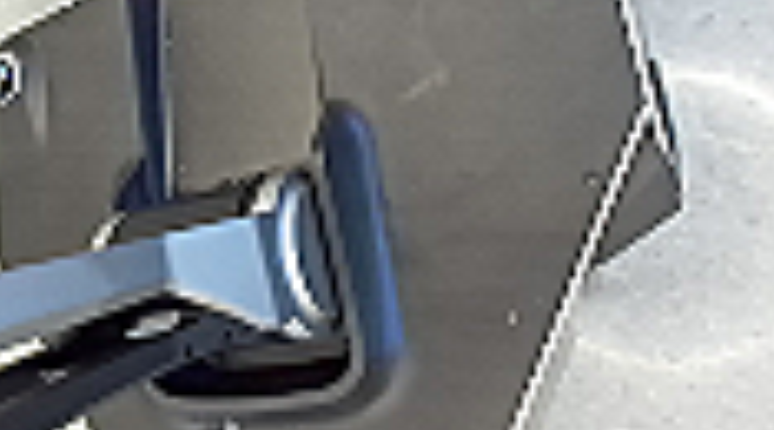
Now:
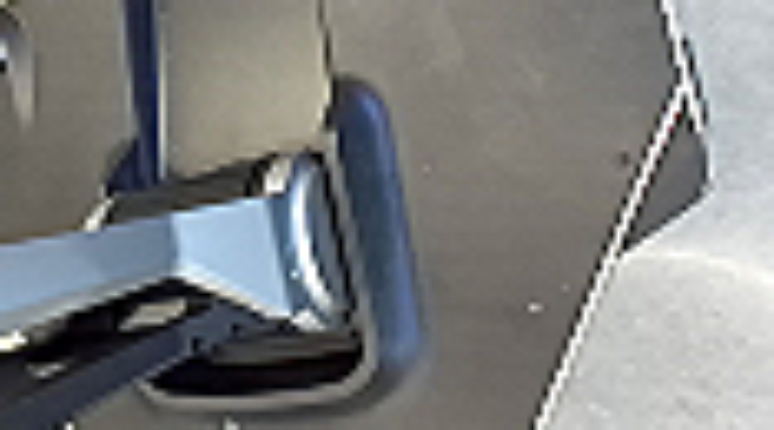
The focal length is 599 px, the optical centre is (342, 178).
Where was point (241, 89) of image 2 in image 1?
[241, 109]
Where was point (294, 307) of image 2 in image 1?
[281, 317]
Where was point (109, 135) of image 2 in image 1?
[116, 156]
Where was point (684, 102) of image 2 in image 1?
[650, 122]
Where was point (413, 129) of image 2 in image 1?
[397, 148]
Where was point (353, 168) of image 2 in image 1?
[340, 187]
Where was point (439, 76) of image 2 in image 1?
[422, 98]
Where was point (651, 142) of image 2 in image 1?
[618, 161]
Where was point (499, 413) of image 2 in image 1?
[478, 417]
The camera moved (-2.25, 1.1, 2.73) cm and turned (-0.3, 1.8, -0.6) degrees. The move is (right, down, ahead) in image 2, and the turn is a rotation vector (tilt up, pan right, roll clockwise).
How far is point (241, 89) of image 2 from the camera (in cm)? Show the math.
Match in image 1: (241, 109)
Lens distortion: small
With the camera's turn undone = (241, 109) rotated by (0.3, -1.8, 0.6) degrees = (222, 104)
Shift in x = 222 - 241 = -19 px
Pixels from centre = 222 - 342 = -120 px
Depth = (focal length * move right - pixels from centre * move ahead) / shift = (599 * (-2.25) - (-120) * 2.73) / (-19) = (-1347.75 - (-327.6)) / (-19) = -1020.15 / (-19) = 53.7 cm
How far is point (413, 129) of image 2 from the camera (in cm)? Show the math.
Match in image 1: (397, 148)
Lens distortion: small
With the camera's turn undone = (397, 148) rotated by (0.3, -1.8, 0.6) degrees = (378, 145)
Shift in x = 378 - 413 = -35 px
Pixels from centre = 378 - 342 = 36 px
Depth = (focal length * move right - pixels from centre * move ahead) / shift = (599 * (-2.25) - 36 * 2.73) / (-35) = (-1347.75 - 98.28) / (-35) = -1446.03 / (-35) = 41.3 cm
